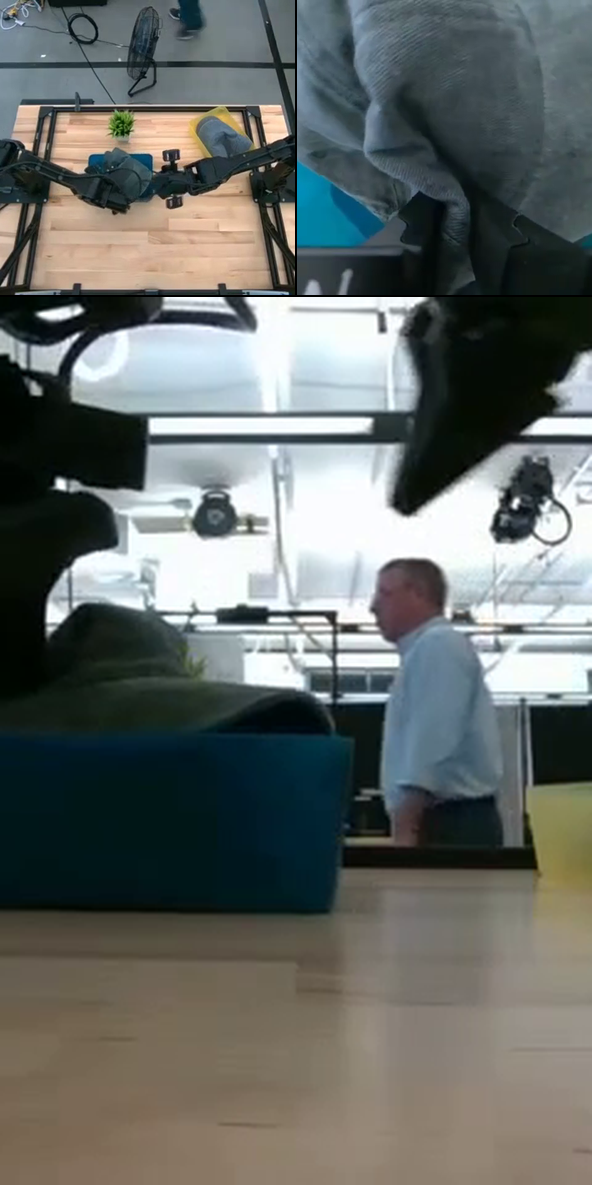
Could you estimate how far point (x=501, y=147) is from the camera? No need to be exact.
=> 102 millimeters
Work out whether point (x=474, y=230) or point (x=400, y=241) is the more distant one.
=> Point (x=474, y=230)
Guess how far point (x=325, y=42) is from the lens. No need to be exact.
=> 96 millimeters
What's the distance from my viewpoint to point (x=421, y=128)? No need to be exact.
=> 94 millimeters
Find the distance between point (x=439, y=246) and the camera. No need to be exact.
=> 85 millimeters
